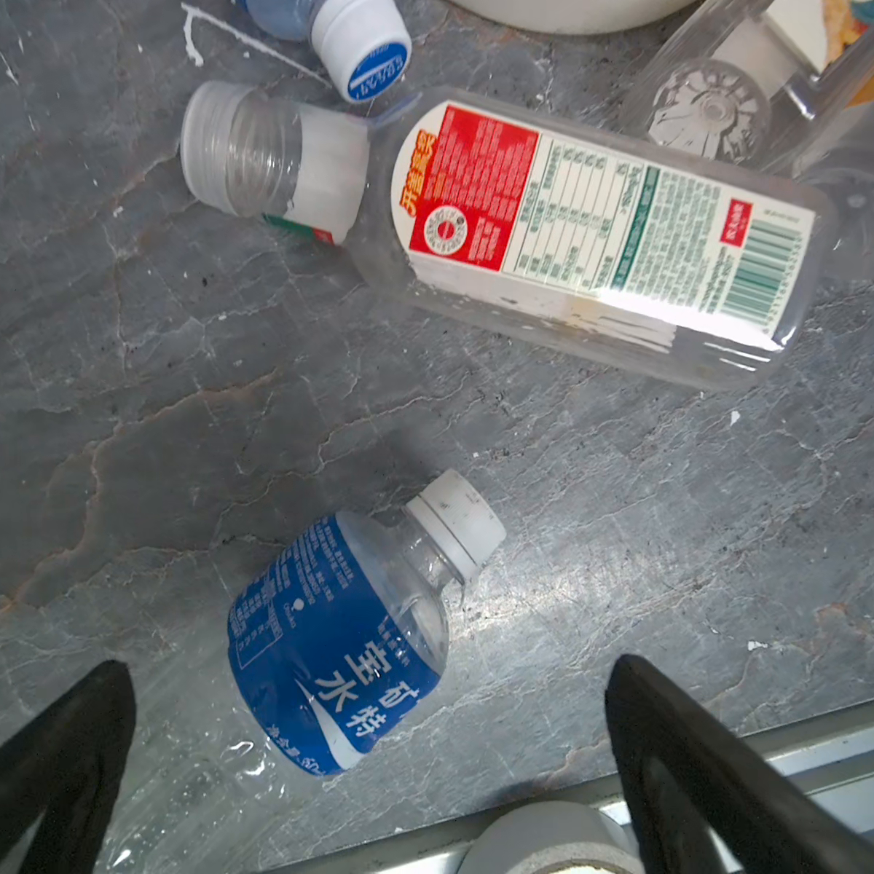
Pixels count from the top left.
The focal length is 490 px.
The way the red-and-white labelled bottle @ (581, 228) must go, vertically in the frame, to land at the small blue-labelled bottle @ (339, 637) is down.
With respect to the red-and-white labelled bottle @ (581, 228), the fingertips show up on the left side of the frame.
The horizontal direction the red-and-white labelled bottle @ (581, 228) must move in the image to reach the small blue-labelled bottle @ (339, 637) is left.
